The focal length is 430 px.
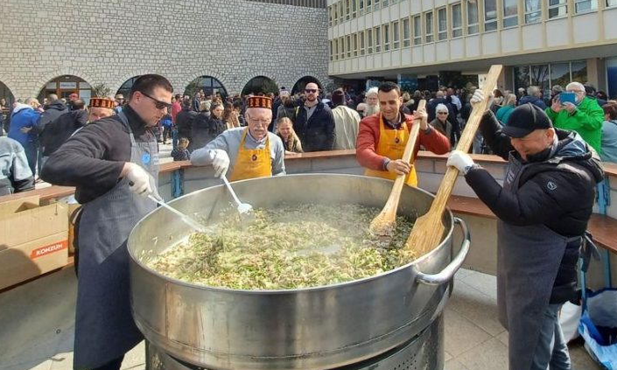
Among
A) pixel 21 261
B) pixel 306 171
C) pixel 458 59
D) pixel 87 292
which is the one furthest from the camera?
pixel 458 59

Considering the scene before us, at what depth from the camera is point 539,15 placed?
18807mm

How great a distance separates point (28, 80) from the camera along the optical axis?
25660 mm

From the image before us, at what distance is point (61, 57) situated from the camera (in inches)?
1037

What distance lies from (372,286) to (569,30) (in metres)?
20.2

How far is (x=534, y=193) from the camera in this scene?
1.94 metres

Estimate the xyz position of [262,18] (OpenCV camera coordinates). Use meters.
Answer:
(-3.39, -12.41, 32.35)

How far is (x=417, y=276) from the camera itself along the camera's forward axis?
1431 mm

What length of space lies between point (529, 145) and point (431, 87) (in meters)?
27.4

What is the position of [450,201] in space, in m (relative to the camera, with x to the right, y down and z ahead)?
(1.31, 0.15, 4.01)

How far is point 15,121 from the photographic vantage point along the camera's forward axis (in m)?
7.89

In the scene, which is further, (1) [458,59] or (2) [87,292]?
(1) [458,59]

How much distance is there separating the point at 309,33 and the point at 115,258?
35.0 metres

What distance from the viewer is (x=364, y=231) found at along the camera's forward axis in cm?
229

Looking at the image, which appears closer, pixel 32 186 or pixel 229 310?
pixel 229 310

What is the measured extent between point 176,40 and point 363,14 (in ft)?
44.0

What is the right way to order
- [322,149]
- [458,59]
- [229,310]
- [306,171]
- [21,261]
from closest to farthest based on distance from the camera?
1. [229,310]
2. [21,261]
3. [306,171]
4. [322,149]
5. [458,59]

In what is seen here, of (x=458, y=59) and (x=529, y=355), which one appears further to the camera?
(x=458, y=59)

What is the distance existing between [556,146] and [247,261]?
1.55 metres

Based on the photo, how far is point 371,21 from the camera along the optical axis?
30.6 meters

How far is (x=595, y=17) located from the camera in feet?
54.0

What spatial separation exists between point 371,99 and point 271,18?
29.0m

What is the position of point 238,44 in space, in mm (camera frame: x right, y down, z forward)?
(-5120, -10307, 31714)
